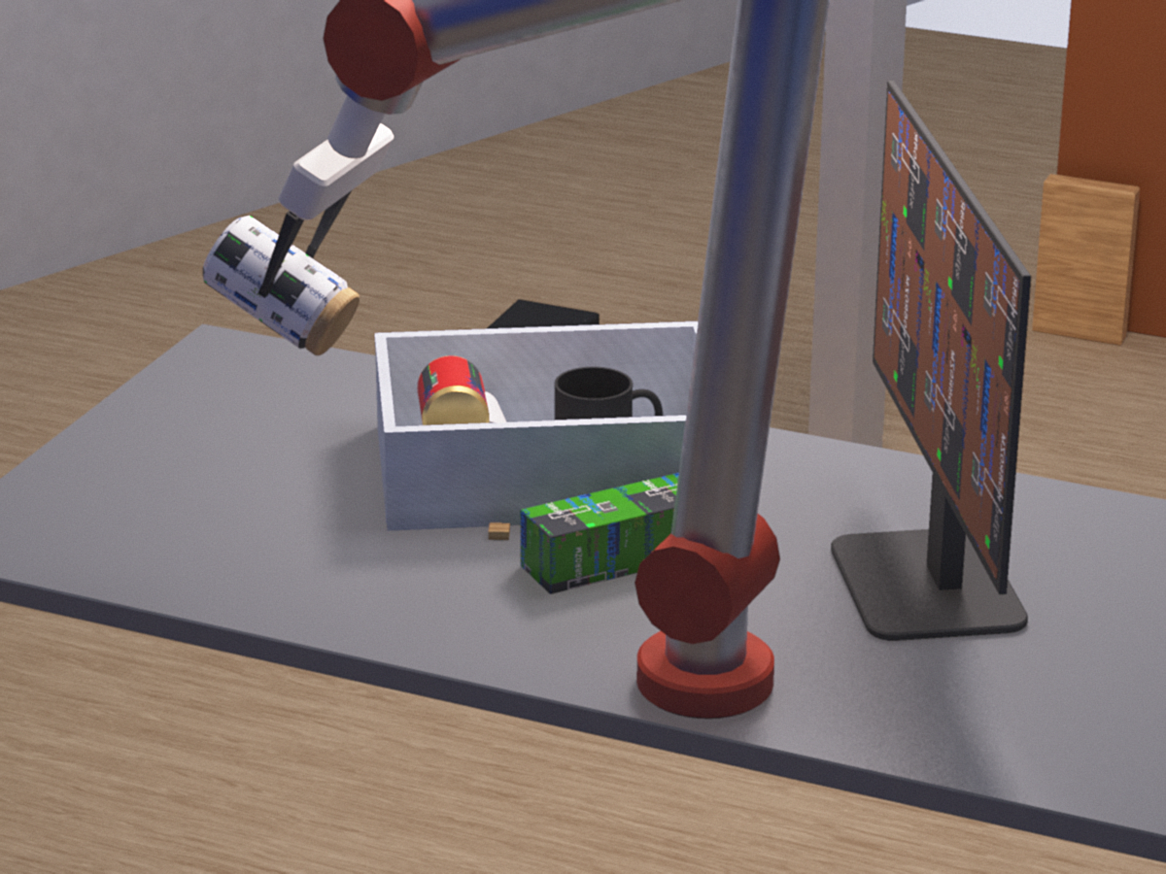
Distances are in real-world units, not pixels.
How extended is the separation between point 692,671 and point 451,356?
58.0 centimetres

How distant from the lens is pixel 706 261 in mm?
2770

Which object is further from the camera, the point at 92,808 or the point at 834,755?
the point at 92,808

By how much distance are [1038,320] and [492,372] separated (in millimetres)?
2777

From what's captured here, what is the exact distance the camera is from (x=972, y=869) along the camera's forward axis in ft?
14.308

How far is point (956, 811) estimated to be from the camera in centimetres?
283.2

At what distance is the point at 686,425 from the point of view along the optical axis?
2.852 metres

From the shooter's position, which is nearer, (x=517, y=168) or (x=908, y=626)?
(x=908, y=626)

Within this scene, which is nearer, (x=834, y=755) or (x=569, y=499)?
(x=834, y=755)

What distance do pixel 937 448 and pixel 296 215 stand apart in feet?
2.297

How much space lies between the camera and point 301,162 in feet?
9.477

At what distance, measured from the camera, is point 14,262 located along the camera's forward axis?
6.238m

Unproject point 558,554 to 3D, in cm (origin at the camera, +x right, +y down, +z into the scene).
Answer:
(-2.6, 12.3, 313.9)

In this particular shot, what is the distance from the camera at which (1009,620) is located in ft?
10.148

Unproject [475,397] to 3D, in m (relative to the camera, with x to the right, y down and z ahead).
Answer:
(-0.117, -0.043, 3.267)

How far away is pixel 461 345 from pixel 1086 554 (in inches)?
29.77

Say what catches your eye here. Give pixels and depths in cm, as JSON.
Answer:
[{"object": "box", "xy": [596, 533], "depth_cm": 315.1}, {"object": "can", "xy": [452, 393], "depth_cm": 326.3}]

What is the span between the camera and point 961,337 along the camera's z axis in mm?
2959
